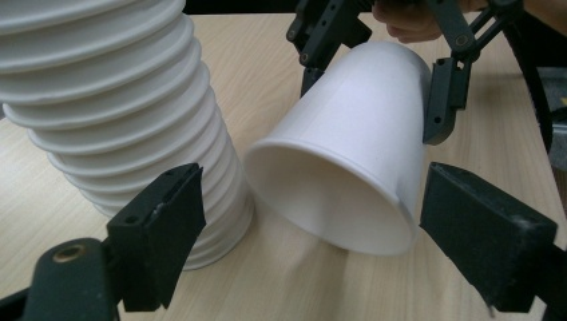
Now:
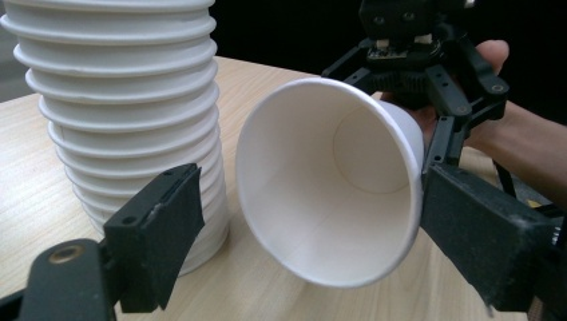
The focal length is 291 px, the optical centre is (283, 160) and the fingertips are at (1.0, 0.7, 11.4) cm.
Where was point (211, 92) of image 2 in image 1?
[201, 78]
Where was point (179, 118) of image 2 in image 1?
[174, 117]
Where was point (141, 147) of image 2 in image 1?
[142, 157]
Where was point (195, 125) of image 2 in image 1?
[193, 118]
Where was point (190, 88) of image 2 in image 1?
[176, 83]
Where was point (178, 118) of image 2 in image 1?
[172, 118]
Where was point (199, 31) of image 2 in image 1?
[167, 16]
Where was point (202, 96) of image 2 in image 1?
[192, 86]
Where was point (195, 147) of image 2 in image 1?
[199, 141]
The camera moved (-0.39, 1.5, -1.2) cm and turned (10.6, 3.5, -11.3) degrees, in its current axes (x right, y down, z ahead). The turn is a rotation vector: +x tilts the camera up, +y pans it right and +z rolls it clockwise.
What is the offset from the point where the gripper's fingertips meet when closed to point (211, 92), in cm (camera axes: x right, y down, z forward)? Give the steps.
Same point in image 1: (201, 78)
Lens distortion: small
Without the rotation = (201, 78) rotated by (-10.6, -3.5, 11.3) degrees = (197, 117)
Parallax in y = 117 - 92 = 25 px
Pixels from centre = 117 - 160 = -43 px
Depth = (focal length · move down - pixels from centre · move ahead) / parallax = (291 · 1.5 - (-43) · (-1.2)) / 25 = (436.5 - 51.6) / 25 = 384.9 / 25 = 15.4 cm
Right of the camera = (x - centre x) · depth / focal length = (211 - 283) · 15.4 / 291 = -3.8 cm
Down from the camera = (y - centre y) · depth / focal length = (92 - 160) · 15.4 / 291 = -3.6 cm
Offset = (right, down, depth) - fingertips = (-3.8, -3.6, 15.4) - (1.0, 0.7, 11.4) = (-4.8, -4.3, 4.0) cm
If I closed now, would that point be between the fingertips? no
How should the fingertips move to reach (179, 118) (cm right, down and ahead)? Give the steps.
Same point in image 1: (174, 117)
Lens distortion: small
Without the rotation = (174, 117) rotated by (-10.6, -3.5, 11.3) degrees = (161, 148)
Parallax in y = 148 - 118 = 30 px
Pixels from centre = 148 - 160 = -12 px
Depth = (focal length · move down - pixels from centre · move ahead) / parallax = (291 · 1.5 - (-12) · (-1.2)) / 30 = (436.5 - 14.4) / 30 = 422.1 / 30 = 14.1 cm
Right of the camera = (x - centre x) · depth / focal length = (179 - 283) · 14.1 / 291 = -5.0 cm
Down from the camera = (y - centre y) · depth / focal length = (118 - 160) · 14.1 / 291 = -2.0 cm
Offset = (right, down, depth) - fingertips = (-5.0, -2.0, 14.1) - (1.0, 0.7, 11.4) = (-6.0, -2.7, 2.7) cm
If I closed now, would that point be between the fingertips? no
